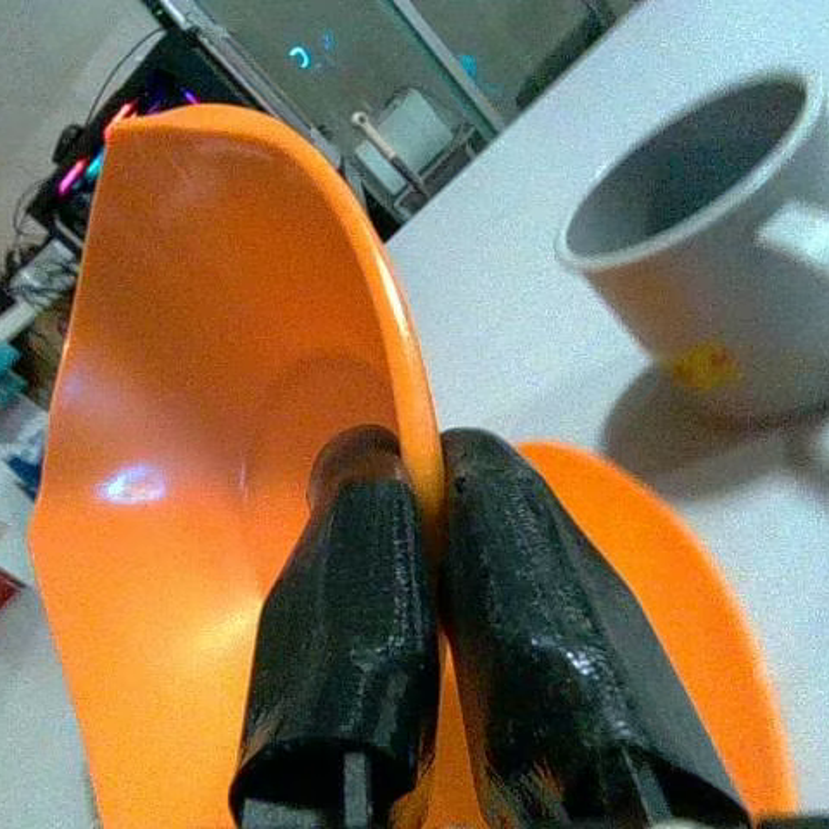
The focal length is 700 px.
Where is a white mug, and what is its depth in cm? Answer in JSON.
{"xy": [729, 259], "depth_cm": 18.0}
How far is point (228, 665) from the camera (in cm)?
19.4
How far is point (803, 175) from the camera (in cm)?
17.2
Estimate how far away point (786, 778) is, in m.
0.145
